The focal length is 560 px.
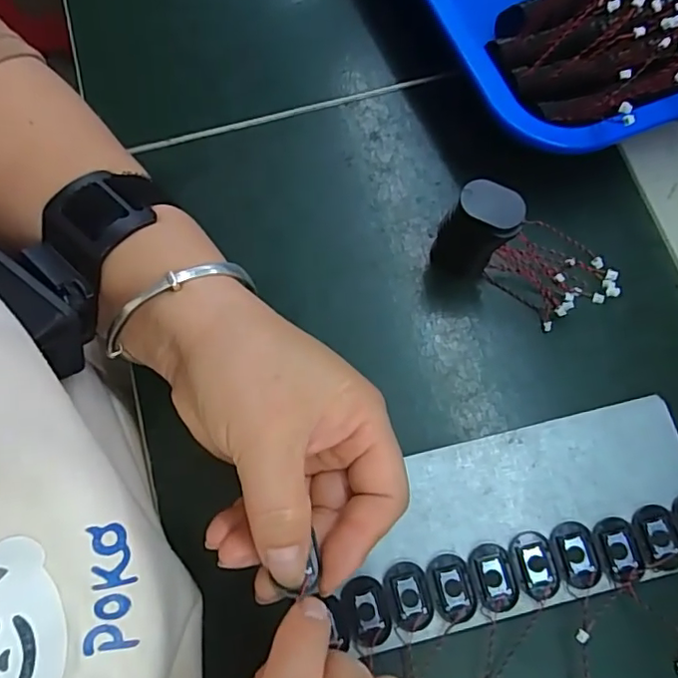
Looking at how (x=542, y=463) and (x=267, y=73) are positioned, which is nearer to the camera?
(x=542, y=463)

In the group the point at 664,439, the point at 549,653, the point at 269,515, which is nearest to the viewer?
the point at 269,515

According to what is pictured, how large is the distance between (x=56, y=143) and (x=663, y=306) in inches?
11.95

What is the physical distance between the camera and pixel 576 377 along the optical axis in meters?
0.284

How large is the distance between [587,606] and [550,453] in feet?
0.225

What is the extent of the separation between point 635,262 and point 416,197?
124 mm

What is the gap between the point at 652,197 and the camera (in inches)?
12.30

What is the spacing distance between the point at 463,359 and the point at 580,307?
70mm

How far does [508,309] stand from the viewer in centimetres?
29.7

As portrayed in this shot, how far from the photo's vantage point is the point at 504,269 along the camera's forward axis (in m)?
0.294

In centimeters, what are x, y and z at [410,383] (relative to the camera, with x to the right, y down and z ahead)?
(3.6, 2.3, 28.4)

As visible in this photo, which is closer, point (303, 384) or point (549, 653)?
point (303, 384)

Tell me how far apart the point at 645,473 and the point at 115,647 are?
240mm

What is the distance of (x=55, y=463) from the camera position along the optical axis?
0.180m

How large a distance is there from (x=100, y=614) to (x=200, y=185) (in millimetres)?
225

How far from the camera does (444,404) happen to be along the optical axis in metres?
0.283

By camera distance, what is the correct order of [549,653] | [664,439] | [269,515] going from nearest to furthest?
[269,515], [549,653], [664,439]

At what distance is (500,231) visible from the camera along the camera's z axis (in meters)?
0.244

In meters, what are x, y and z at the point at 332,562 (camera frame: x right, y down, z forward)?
(-0.002, 0.080, 0.199)

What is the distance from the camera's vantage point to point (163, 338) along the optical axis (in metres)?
0.217

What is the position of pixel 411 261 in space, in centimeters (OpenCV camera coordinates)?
(4.0, -4.2, 30.5)

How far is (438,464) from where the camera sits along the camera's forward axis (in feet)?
0.884

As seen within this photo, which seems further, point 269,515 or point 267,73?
point 267,73
